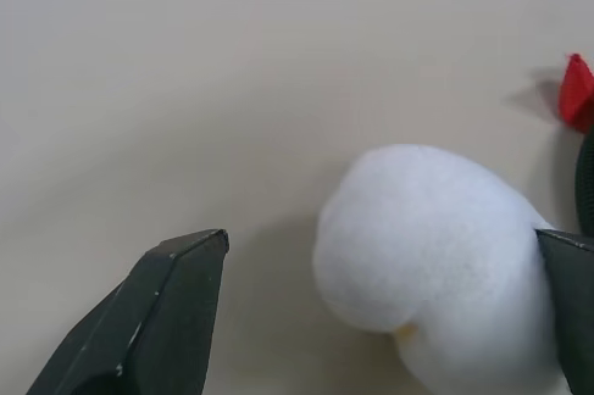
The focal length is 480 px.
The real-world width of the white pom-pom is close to 5 centimeters.
